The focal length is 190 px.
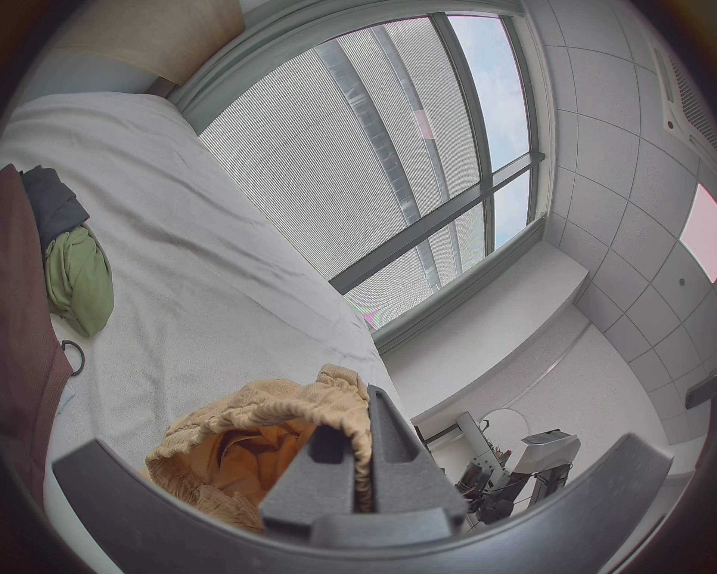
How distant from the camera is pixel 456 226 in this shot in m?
1.587

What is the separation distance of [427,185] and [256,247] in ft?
4.294

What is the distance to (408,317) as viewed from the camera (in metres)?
1.905

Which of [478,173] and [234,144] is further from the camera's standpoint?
[478,173]

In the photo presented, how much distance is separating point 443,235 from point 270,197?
4.543 feet

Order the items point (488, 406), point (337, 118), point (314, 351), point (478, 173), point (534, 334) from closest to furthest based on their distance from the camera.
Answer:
point (314, 351)
point (337, 118)
point (478, 173)
point (534, 334)
point (488, 406)

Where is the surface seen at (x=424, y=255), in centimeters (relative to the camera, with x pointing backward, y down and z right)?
(-165.2, -27.6, 58.9)

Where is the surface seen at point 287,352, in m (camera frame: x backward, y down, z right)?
(-0.470, 0.169, -0.183)

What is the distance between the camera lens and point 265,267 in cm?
62.9

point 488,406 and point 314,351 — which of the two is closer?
point 314,351

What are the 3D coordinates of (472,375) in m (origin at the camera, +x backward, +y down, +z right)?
(-1.676, 0.886, 1.149)

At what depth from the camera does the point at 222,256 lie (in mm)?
432

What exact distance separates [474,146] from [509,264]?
1.505 m

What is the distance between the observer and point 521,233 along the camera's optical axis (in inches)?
70.71

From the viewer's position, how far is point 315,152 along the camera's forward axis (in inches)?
37.95

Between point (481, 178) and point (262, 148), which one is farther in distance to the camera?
point (481, 178)

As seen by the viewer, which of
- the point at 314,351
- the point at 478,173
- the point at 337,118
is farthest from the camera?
the point at 478,173

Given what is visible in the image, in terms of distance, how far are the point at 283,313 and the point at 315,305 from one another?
294mm

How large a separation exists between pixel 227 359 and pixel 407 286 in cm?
167.8

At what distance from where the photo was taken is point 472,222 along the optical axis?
65.10 inches

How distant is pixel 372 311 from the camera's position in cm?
185.2

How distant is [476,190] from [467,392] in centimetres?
218.6

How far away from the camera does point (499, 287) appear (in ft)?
6.630
